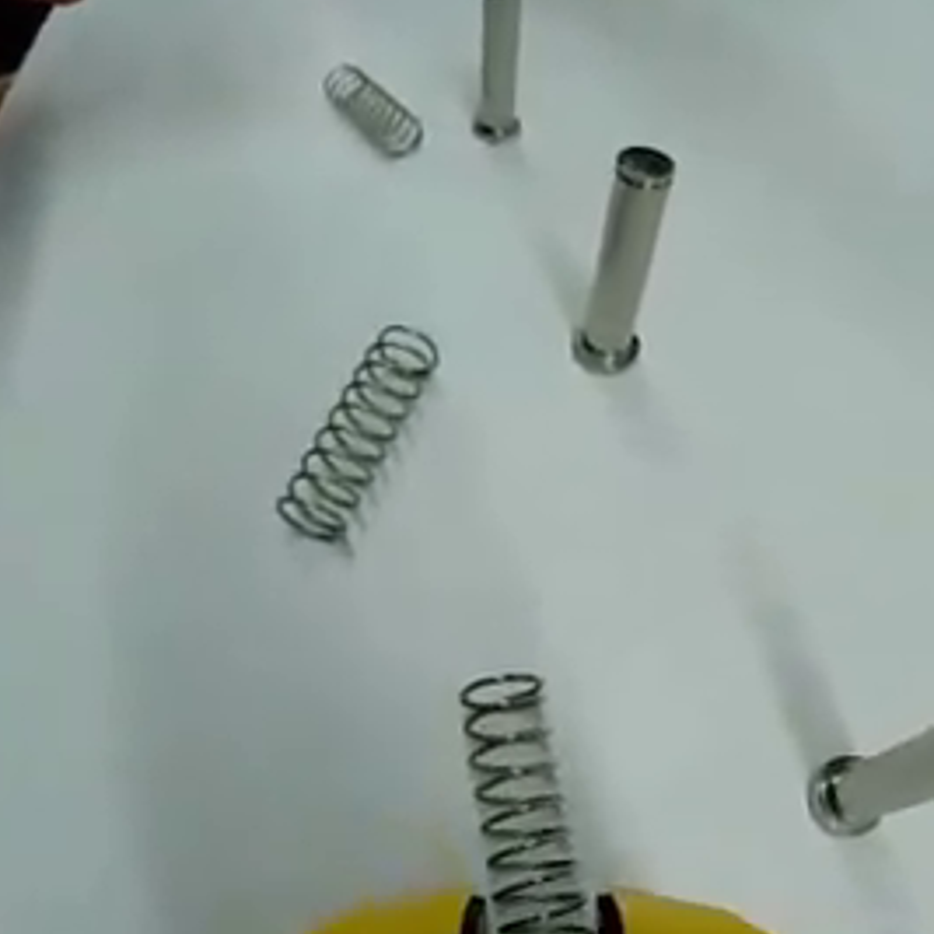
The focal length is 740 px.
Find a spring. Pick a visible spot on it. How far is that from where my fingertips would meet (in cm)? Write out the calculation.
Where the fingertips would meet: pixel (536, 919), depth ≈ 12.5 cm
Spring: pixel (519, 778), depth ≈ 13.1 cm
Ahead = object depth − fingertip depth = 13.1 − 12.5 = 0.6 cm
Right of the fingertips ≈ -0.3 cm
Down from the fingertips ≈ -2.6 cm
Distance = √(ahead² + right² + down²) = √(0.6² + (-0.3)² + (-2.6)²) = 2.7 cm
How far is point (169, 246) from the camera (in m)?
0.190
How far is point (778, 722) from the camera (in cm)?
13.7
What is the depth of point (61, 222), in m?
0.199
